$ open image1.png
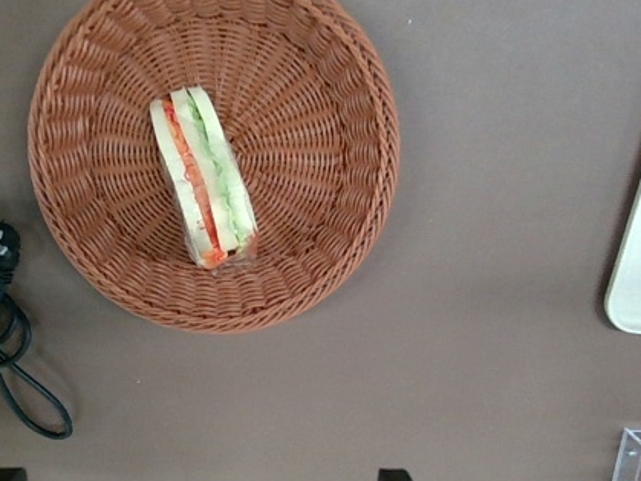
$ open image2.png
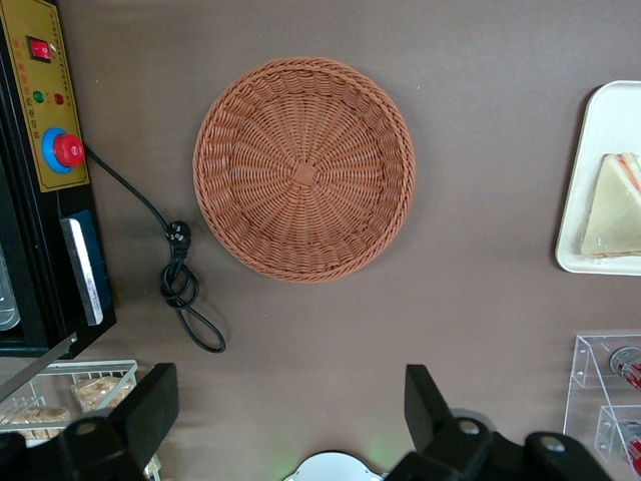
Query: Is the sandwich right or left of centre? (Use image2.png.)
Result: right
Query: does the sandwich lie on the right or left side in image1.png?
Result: left
